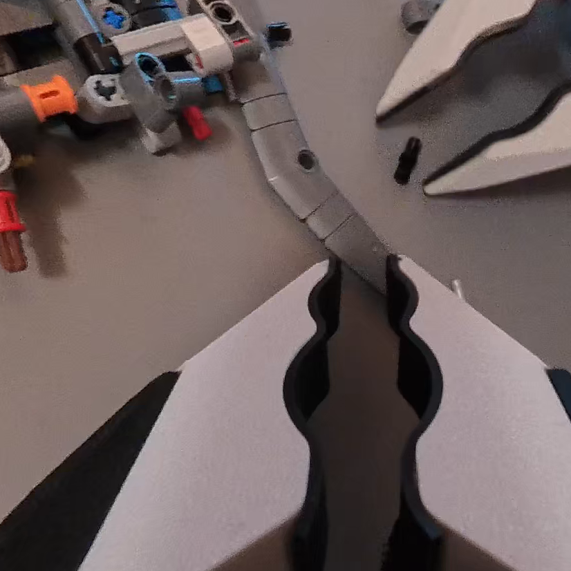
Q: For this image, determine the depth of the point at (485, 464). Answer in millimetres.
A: Roughly 72 millimeters.
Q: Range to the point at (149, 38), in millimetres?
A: Roughly 139 millimeters.
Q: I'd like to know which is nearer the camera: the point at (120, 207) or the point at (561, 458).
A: The point at (561, 458).
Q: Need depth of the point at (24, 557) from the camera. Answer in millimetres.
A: Roughly 69 millimeters.
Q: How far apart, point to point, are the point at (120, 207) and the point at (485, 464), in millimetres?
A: Roughly 111 millimeters.
